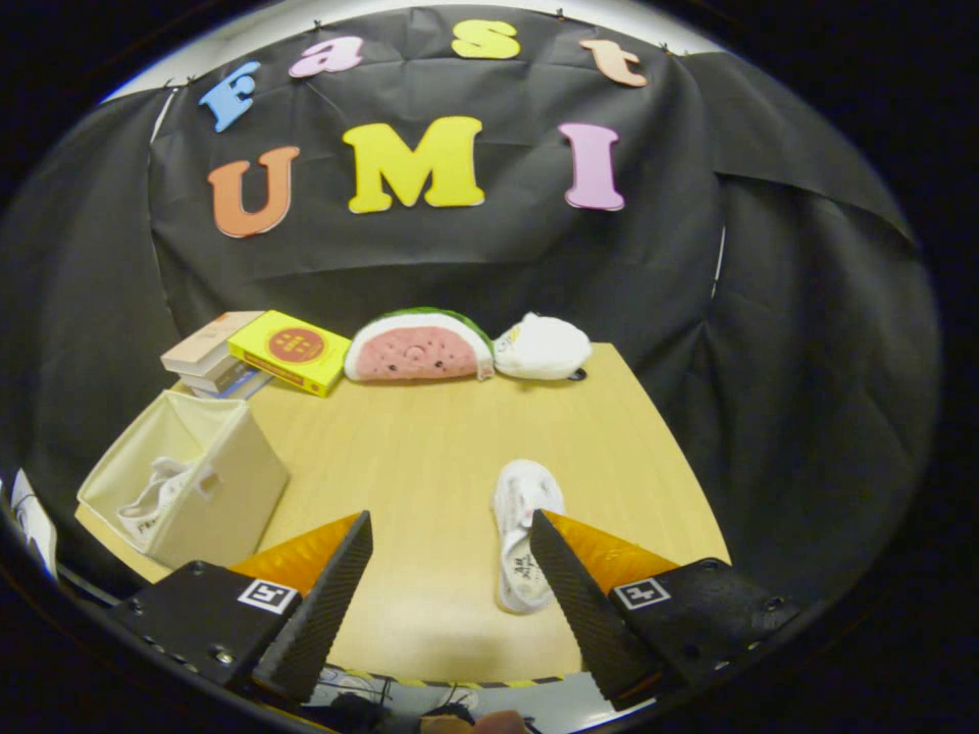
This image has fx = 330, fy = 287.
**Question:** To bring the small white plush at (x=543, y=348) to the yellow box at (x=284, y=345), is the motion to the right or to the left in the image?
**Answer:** left

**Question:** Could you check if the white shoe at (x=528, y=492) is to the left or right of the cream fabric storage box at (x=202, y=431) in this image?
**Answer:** right

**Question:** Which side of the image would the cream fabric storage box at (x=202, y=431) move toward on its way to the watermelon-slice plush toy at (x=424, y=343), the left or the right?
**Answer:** right

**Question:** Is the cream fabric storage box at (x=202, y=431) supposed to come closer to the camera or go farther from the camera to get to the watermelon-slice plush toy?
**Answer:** farther

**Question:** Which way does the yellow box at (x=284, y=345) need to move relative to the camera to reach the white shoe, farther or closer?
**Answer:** closer

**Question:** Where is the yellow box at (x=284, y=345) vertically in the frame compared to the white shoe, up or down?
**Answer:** up

